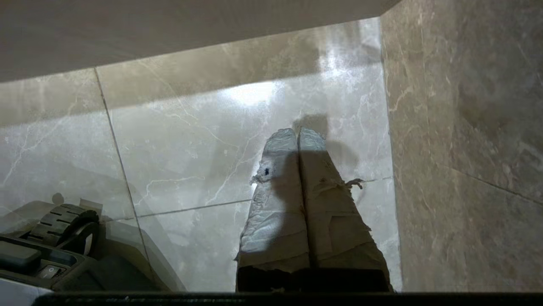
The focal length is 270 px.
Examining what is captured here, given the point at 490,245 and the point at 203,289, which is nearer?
the point at 490,245

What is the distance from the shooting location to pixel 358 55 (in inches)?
21.10

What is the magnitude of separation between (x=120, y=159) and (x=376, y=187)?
55.6 cm

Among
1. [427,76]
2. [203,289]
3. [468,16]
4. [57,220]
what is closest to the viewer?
[468,16]

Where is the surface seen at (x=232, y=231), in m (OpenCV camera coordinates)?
(-0.092, 0.173, 0.610)

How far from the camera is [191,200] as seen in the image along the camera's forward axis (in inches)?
23.53

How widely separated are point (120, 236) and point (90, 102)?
0.300 m

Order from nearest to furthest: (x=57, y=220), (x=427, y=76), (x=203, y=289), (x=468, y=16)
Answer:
(x=468, y=16)
(x=427, y=76)
(x=57, y=220)
(x=203, y=289)

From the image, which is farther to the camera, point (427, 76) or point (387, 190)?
point (387, 190)

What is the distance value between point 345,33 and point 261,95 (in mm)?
201

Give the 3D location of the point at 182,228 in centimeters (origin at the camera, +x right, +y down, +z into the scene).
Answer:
(-20.3, 16.7, 61.0)

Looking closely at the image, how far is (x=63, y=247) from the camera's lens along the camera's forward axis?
0.466 metres

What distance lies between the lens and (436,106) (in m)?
0.377

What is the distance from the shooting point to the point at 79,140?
57.6cm

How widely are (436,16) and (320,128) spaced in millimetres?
279

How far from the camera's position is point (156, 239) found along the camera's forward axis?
618 mm

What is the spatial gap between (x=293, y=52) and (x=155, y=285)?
1.902 ft

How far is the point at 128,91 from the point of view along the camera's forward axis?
1.821 ft

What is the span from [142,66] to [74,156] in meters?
0.247

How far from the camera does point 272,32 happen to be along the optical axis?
0.508m

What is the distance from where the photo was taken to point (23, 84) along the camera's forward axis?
1.822 feet

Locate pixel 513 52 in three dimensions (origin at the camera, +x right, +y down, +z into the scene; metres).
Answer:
(0.212, -0.089, 0.241)

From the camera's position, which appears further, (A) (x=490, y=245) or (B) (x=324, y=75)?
(B) (x=324, y=75)
